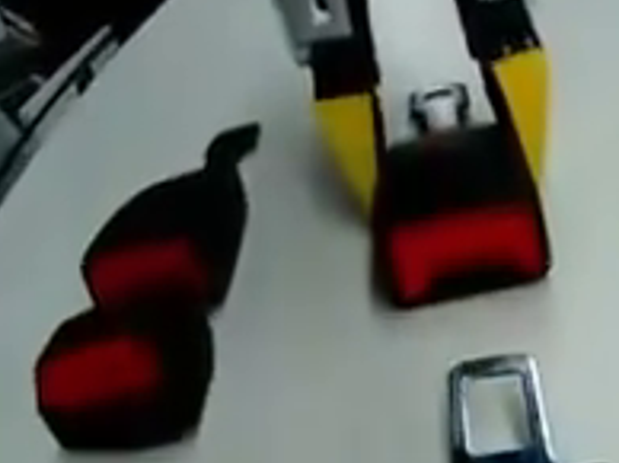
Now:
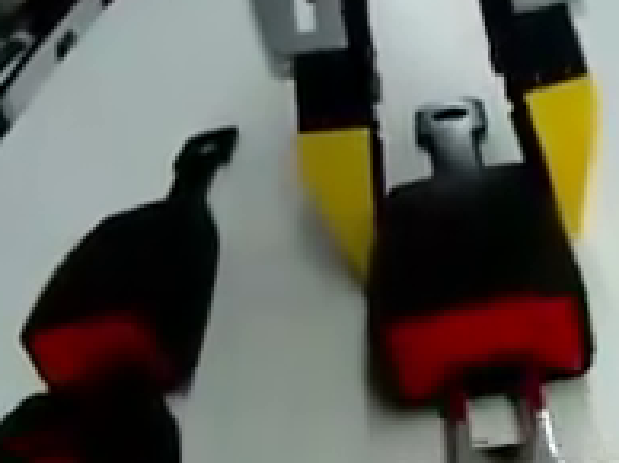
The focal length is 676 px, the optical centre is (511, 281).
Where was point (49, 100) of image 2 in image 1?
[80, 117]
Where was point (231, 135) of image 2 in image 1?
[254, 129]
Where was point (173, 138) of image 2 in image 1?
[201, 137]
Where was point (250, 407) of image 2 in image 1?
[274, 318]
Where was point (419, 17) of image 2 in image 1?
[416, 34]
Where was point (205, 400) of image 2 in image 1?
[236, 317]
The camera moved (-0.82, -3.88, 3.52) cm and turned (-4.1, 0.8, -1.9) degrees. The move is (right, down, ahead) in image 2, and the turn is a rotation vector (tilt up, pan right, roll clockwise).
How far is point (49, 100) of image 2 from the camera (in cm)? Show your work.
Same point in image 1: (80, 117)
Lens distortion: too large to triangulate
Depth by eye ≈ 36.8 cm
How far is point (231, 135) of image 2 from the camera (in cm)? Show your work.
Same point in image 1: (254, 129)
Lens distortion: too large to triangulate
Depth by eye ≈ 26.9 cm
